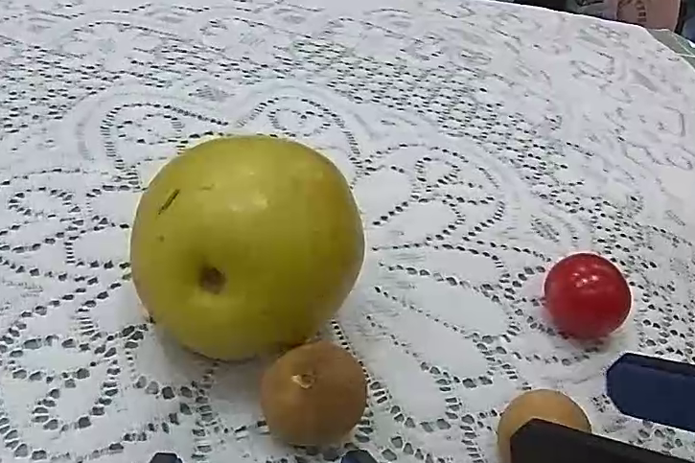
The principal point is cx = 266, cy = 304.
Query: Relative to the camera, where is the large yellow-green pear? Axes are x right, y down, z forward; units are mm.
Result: (-3, -12, 168)
